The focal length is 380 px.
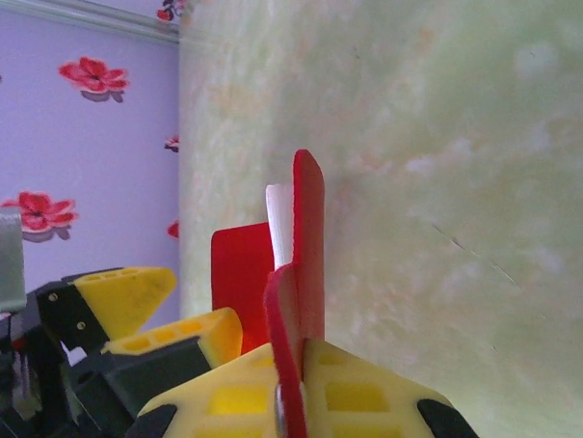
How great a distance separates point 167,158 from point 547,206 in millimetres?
713

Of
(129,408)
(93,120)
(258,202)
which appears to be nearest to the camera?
(129,408)

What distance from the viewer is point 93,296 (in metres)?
0.241

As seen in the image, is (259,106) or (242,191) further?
(242,191)

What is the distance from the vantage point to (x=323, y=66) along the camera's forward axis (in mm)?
246

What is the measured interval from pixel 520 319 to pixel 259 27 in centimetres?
32.4

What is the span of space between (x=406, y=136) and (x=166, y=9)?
2.341 ft

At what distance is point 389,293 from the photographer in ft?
0.609

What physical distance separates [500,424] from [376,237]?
0.094 meters

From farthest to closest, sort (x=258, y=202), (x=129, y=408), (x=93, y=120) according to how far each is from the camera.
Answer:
1. (x=93, y=120)
2. (x=258, y=202)
3. (x=129, y=408)

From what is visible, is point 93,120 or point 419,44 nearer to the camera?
point 419,44

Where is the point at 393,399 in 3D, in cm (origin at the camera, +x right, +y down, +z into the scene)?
(1.8, 3.1, 6.5)

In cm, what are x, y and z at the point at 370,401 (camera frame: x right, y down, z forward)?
(1.5, 3.5, 7.2)

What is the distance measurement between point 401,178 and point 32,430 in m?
0.189

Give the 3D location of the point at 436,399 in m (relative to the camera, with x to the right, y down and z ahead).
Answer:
(0.025, 0.031, 0.064)

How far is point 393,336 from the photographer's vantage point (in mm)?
183

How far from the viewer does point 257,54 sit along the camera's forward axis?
1.141 ft

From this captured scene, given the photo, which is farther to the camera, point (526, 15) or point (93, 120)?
point (93, 120)

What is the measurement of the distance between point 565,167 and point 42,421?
0.219 metres

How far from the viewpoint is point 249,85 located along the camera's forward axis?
1.202 feet

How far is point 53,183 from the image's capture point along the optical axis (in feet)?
2.128

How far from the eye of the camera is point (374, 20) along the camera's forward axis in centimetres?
20.1

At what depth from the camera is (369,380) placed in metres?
0.072
